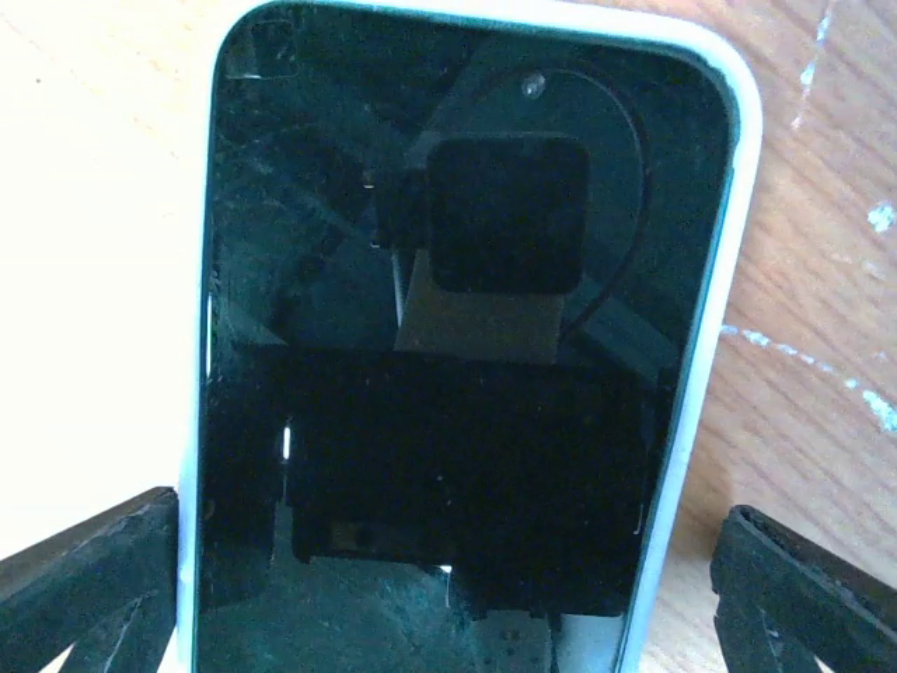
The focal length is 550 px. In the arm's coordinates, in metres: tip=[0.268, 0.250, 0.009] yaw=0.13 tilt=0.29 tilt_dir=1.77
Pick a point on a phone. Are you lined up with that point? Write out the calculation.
Phone: pixel (478, 209)
Going straight down, the gripper lands at: (456, 520)
Error right in the image ≈ 0.004 m
Error up in the image ≈ 0.053 m
Image right, in the arm's axes = (cos(yaw), sin(yaw)) = (cos(0.13), sin(0.13)) = (0.992, 0.130)
Image up, in the arm's axes = (-sin(yaw), cos(yaw)) = (-0.130, 0.992)
Move = error right * image right + error up * image up = 0.004 * (0.992, 0.130) + 0.053 * (-0.130, 0.992) = (-0.003, 0.053) m
Goal = tip + move = (0.268, 0.250) + (-0.003, 0.053) = (0.265, 0.303) m
Length of the move = sqrt((-0.003)^2 + 0.053^2) = 0.053 m
Lined up (within 0.02 m)? 0.053 >= 0.02, so no
